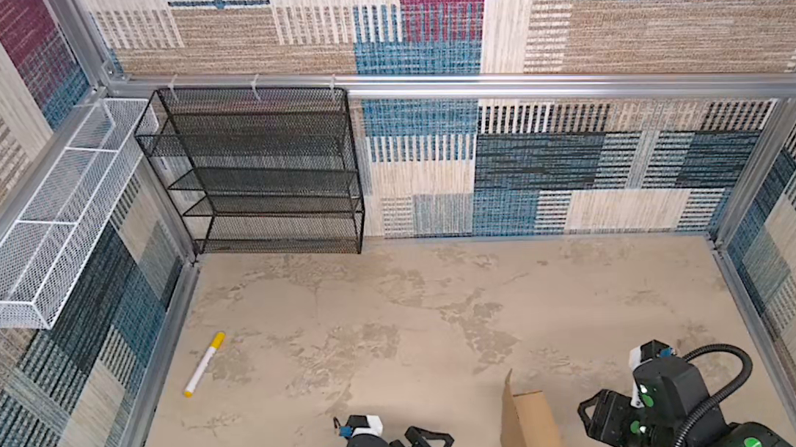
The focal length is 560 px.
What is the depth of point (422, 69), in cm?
97.3
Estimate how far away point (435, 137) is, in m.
1.090
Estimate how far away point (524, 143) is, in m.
1.108
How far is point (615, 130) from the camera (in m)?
1.094
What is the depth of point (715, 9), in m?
0.905
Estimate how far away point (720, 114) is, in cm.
106.3
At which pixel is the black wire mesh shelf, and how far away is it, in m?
(252, 169), 1.126 m
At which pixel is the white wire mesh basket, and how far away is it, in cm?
(31, 275), 71.8 cm
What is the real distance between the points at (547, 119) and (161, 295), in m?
0.858
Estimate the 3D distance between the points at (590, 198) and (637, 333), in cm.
32.3
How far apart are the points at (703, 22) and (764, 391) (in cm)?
65.4
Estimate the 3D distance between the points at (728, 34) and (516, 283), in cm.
57.3
